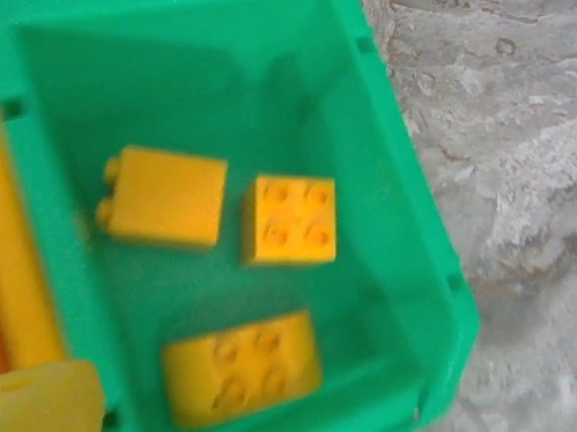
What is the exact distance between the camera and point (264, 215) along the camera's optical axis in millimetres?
203

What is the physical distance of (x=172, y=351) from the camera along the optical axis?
8.21 inches

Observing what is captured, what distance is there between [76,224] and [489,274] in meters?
0.200

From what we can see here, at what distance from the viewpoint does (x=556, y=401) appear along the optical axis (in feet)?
0.866

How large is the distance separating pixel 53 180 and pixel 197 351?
87 millimetres

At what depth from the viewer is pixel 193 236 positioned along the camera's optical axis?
0.667 ft

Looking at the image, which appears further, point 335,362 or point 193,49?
point 335,362

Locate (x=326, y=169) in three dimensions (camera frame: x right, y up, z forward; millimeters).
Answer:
(17, 21, 233)

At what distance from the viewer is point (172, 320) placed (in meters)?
0.228

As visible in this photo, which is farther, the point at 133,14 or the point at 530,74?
the point at 530,74

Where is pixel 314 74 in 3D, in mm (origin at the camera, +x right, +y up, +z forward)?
(11, 58, 217)

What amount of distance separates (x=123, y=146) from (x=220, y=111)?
1.77 inches

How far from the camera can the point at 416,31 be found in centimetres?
28.3

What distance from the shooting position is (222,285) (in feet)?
0.770

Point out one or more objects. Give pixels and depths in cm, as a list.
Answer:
- table (562, 70): 30.3 cm
- green bin (393, 192): 18.6 cm

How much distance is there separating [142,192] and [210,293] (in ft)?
0.184

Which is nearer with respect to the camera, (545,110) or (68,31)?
(68,31)

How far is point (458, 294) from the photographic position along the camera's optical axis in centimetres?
17.6
